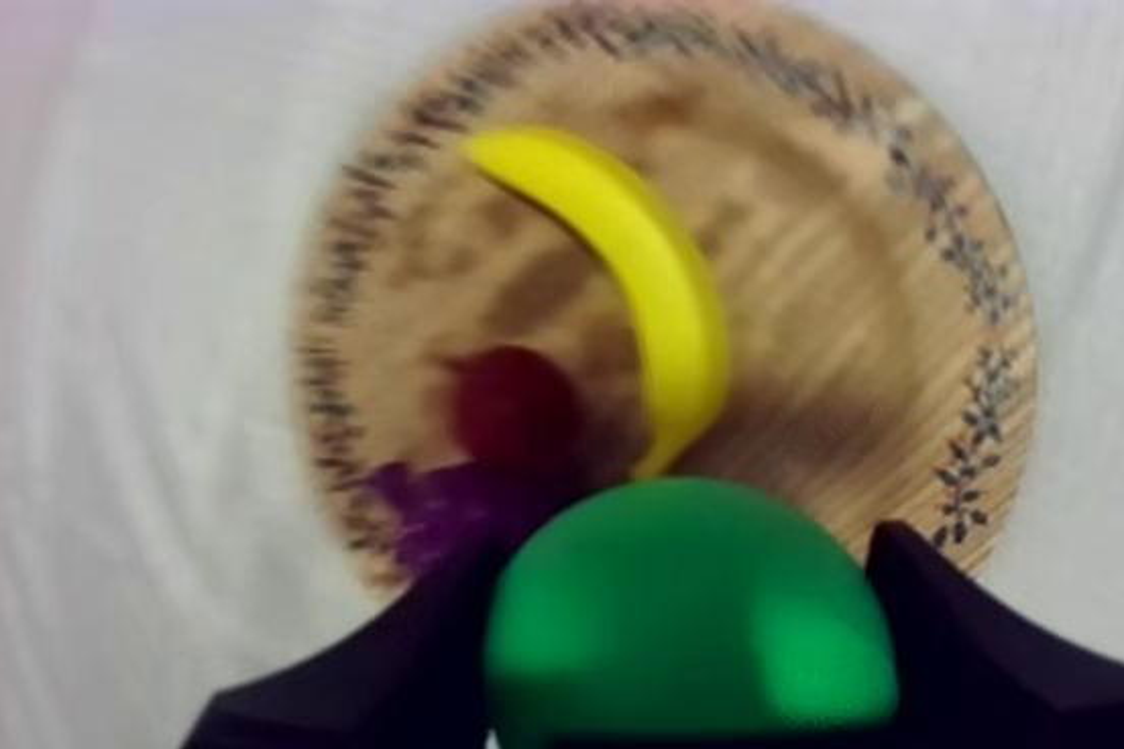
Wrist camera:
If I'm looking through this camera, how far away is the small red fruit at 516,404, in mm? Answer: Approx. 296 mm.
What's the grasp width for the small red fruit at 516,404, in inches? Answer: Approx. 2.0 in.
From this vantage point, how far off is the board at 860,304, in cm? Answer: Approx. 31.3 cm.
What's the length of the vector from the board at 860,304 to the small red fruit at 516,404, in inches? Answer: Approx. 5.6 in.
